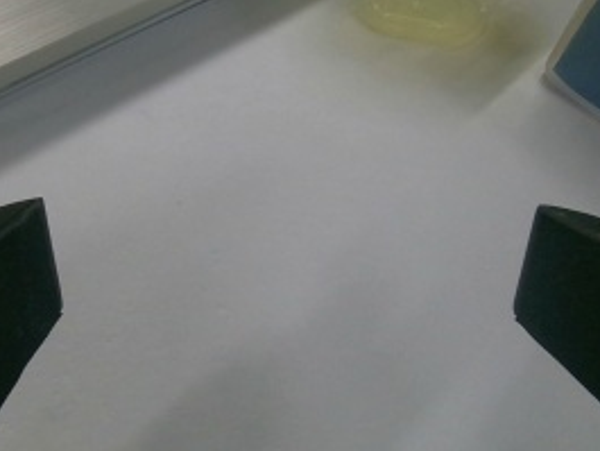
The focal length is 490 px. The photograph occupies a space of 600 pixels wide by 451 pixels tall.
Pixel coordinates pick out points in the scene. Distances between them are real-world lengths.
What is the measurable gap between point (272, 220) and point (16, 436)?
0.107 meters

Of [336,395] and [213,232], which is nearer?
[336,395]

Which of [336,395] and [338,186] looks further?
[338,186]

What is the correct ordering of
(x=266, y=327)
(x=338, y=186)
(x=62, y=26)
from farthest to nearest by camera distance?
(x=62, y=26) > (x=338, y=186) > (x=266, y=327)

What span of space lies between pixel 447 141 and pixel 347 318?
3.86 inches

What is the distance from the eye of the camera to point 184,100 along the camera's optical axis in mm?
218

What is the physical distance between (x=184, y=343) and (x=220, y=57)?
0.147 metres

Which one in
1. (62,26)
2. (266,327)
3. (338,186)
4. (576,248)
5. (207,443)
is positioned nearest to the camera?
(576,248)

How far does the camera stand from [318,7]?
10.66 inches

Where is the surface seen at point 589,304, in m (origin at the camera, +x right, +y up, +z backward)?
(0.047, -0.013, -0.084)

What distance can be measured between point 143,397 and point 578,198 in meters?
0.180

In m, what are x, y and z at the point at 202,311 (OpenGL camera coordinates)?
(-0.032, -0.028, -0.158)

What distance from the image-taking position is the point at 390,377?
15.3cm

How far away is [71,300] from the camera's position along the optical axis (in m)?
0.155

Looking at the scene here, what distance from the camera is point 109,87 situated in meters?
0.218

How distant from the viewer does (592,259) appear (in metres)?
0.083

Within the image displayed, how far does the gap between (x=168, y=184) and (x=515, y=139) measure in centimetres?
15.0

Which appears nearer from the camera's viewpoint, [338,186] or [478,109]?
[338,186]

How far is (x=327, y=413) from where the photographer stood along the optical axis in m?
0.144

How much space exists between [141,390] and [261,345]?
3.9cm

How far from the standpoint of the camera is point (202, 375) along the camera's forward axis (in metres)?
0.146

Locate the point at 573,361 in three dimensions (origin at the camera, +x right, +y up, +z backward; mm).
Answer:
(47, -23, -88)

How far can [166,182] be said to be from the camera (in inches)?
7.43
